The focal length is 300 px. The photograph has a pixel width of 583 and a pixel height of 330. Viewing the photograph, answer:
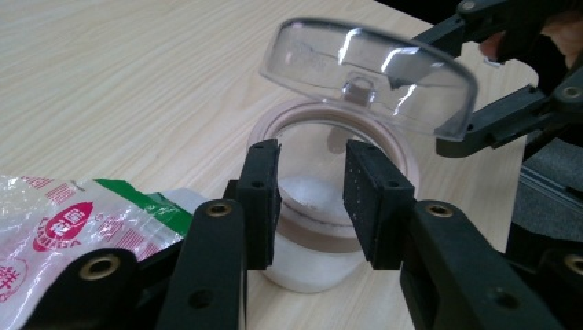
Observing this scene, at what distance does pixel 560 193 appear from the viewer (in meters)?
1.121

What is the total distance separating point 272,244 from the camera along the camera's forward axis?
8.5 centimetres

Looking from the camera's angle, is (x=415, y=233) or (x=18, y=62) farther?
(x=18, y=62)

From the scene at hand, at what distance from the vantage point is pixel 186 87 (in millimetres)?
283

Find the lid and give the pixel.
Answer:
[371, 76]

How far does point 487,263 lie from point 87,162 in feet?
0.830

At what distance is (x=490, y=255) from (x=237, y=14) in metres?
0.389

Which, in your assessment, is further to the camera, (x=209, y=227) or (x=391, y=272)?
(x=391, y=272)

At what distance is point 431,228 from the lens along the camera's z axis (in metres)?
0.066

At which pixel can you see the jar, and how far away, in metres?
(323, 227), 0.113 metres

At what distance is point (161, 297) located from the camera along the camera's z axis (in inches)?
2.53

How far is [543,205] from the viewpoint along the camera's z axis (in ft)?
3.536

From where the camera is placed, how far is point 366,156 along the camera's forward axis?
0.317 feet

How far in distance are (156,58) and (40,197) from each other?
0.644 ft

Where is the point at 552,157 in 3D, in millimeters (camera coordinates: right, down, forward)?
(1093, -29, 1231)

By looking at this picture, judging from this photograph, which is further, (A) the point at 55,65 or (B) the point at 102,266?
(A) the point at 55,65

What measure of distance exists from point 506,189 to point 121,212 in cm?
29.6

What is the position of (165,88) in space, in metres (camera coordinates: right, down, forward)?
(-0.117, -0.071, 0.278)

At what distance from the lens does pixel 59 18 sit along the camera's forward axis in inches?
12.72

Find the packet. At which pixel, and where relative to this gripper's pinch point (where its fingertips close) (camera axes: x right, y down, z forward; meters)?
(76,220), offset (-0.117, 0.021, 0.035)
